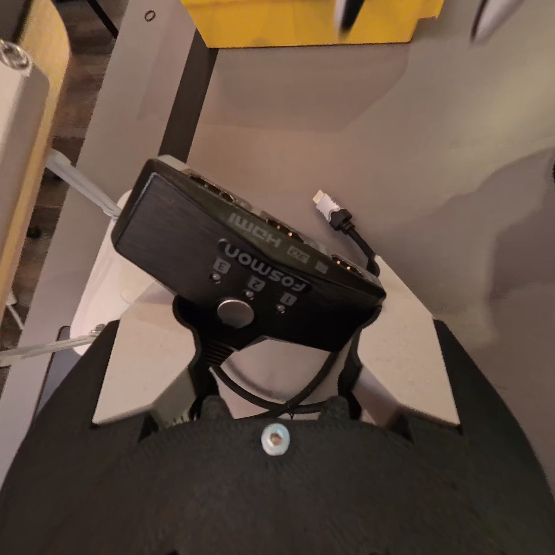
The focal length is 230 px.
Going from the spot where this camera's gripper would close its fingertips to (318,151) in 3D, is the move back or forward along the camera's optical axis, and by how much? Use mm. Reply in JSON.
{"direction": "forward", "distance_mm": 120}

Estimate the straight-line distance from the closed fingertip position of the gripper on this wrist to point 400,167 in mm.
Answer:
193

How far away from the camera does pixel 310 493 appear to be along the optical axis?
1.65 inches

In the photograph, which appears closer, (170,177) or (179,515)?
(179,515)

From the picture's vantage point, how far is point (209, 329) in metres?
0.10

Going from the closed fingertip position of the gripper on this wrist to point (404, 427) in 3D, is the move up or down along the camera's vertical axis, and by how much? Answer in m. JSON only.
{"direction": "down", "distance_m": 0.051}

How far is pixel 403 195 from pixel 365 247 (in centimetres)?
7.5

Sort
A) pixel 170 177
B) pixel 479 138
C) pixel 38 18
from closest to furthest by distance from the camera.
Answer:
pixel 170 177, pixel 38 18, pixel 479 138

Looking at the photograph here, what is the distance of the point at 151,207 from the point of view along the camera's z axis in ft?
0.23

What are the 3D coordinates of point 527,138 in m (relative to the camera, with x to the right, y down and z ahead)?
(0.244, -0.136, 0.227)

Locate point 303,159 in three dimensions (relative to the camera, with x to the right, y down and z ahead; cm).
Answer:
(3.1, -13.9, 27.4)

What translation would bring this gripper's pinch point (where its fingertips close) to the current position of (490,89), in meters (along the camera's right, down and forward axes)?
(0.221, -0.180, 0.090)

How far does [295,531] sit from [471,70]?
15.55 inches

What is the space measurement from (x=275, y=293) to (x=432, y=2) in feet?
1.13

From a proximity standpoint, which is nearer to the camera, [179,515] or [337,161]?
[179,515]

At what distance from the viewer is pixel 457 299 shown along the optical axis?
0.22m

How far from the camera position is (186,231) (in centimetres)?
7.4

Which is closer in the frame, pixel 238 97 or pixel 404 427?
pixel 404 427

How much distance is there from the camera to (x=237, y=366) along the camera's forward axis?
9.93 inches

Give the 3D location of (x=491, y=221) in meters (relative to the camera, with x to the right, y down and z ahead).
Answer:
(0.205, -0.054, 0.223)

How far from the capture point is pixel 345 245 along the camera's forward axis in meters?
0.25

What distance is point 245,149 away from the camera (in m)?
0.29

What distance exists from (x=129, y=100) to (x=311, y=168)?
30.5cm

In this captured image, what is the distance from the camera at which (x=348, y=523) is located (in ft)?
0.13

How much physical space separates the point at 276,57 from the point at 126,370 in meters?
0.40

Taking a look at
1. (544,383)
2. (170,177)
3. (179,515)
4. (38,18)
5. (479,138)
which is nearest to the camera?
(179,515)

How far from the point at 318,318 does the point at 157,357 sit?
0.06 m
